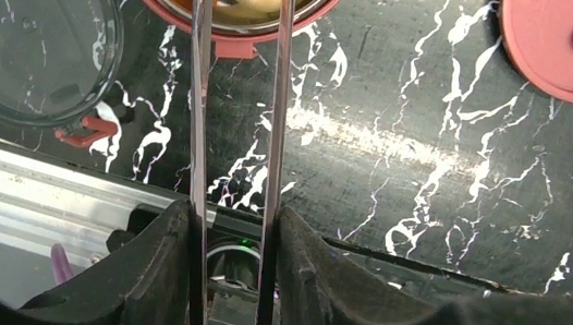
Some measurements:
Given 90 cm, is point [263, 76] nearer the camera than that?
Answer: yes
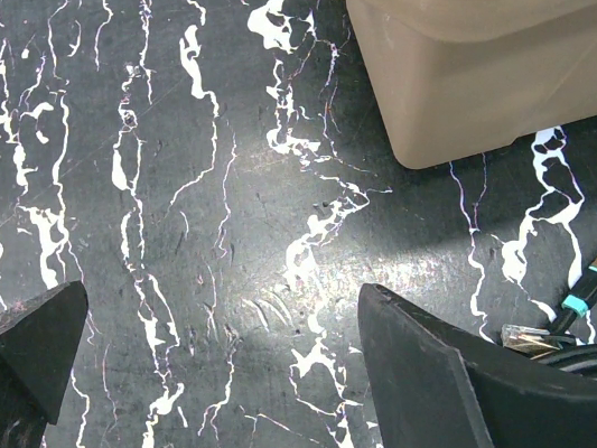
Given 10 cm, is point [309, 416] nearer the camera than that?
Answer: no
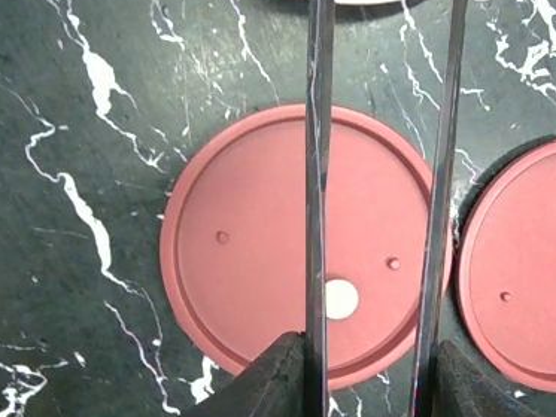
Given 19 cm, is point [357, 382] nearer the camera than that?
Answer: no
